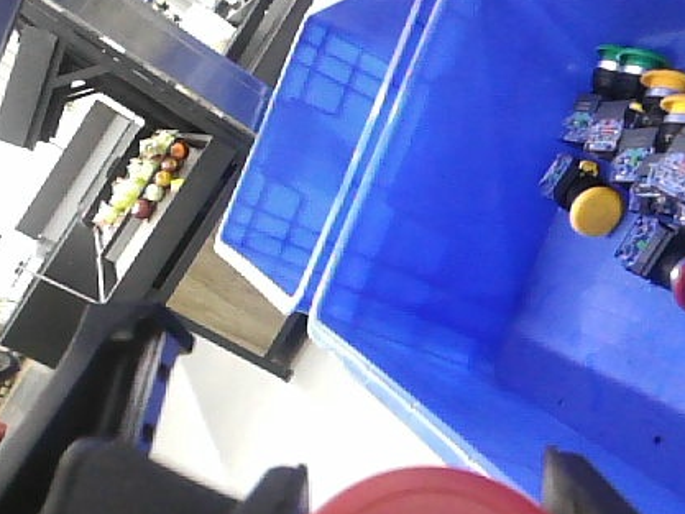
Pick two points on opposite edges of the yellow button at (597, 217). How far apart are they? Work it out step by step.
Physical size ~ 3.5 cm
Edges: (597, 186), (597, 235)
Size in the image = 235 - 186 = 49 px
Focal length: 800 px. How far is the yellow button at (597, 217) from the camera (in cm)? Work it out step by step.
Depth = focal length * physical size / size in the image = 800 * 3.5 / 49 = 57.1 cm
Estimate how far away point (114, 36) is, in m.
0.950
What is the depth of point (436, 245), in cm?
61.8
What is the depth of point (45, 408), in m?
0.179
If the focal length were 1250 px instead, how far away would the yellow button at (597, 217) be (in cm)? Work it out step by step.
Depth = focal length * physical size / size in the image = 1250 * 3.5 / 49 = 89.3 cm
